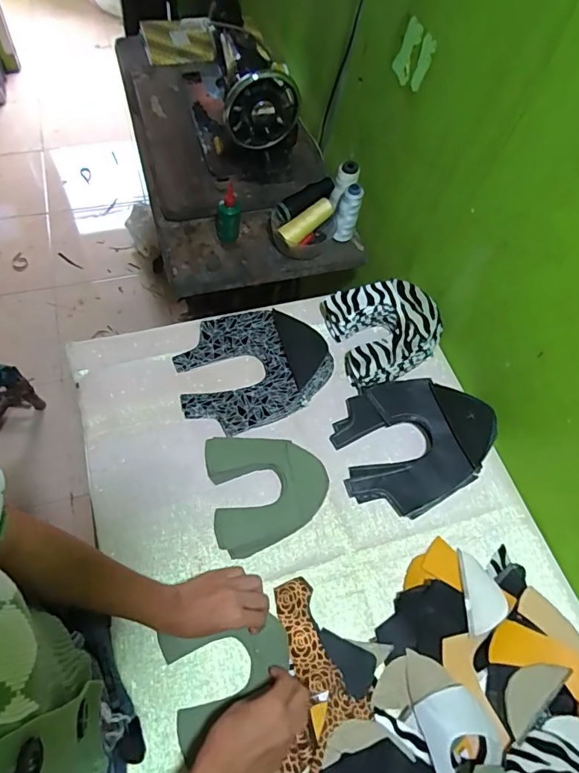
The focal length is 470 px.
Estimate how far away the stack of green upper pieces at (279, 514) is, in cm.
66.9
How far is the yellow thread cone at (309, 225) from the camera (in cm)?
87.4
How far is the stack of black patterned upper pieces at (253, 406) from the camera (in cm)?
74.1
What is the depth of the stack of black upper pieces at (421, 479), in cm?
69.7
